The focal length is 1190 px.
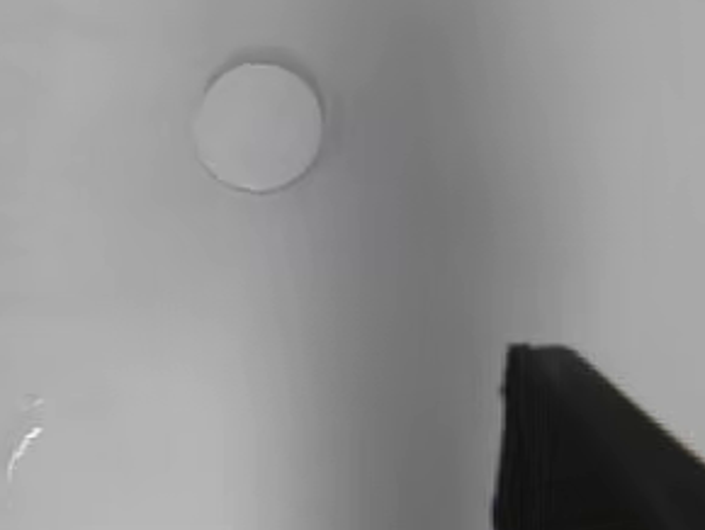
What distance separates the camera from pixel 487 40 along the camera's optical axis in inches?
14.28

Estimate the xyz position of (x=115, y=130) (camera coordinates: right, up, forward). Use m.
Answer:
(-0.072, 0.041, 0.356)

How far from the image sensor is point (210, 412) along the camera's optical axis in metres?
0.36

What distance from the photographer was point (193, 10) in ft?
1.17

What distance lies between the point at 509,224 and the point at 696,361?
0.221 feet

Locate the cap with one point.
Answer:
[263, 127]

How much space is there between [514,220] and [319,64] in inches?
2.95

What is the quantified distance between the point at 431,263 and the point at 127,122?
101 mm

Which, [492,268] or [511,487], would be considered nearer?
[511,487]

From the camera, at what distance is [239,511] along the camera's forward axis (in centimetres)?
35.7

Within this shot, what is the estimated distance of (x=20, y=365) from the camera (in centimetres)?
35.3

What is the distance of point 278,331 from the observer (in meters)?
0.36

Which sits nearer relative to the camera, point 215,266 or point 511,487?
point 511,487

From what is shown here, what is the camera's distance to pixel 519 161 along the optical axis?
36.3 centimetres

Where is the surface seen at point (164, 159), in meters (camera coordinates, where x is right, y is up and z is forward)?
(-0.057, 0.032, 0.357)

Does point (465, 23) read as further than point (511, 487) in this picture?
Yes

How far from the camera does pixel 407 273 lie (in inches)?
14.20

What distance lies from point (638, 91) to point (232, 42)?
0.12m
